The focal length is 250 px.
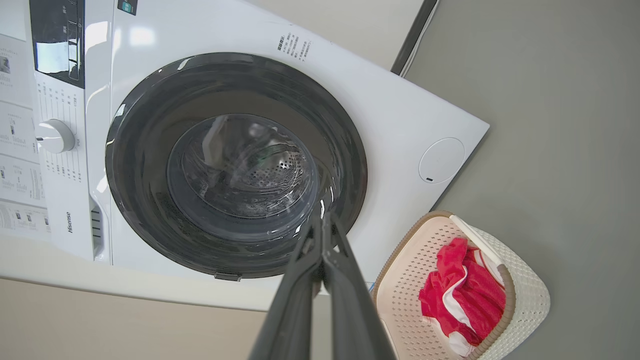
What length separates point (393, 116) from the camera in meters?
0.46

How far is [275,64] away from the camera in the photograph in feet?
1.27

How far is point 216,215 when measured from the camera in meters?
0.57

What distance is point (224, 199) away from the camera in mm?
566

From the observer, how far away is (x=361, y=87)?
0.43 m

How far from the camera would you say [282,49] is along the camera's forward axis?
0.39m

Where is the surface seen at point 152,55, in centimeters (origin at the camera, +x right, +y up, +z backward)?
(-26.0, 19.7, -38.0)

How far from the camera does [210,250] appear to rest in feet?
1.87

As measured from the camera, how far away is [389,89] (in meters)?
0.44

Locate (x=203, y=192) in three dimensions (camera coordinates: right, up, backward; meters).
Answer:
(-0.252, -0.027, -0.541)

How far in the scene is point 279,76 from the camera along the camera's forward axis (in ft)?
1.31

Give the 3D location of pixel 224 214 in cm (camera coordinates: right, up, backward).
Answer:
(-22.0, -7.9, -57.7)
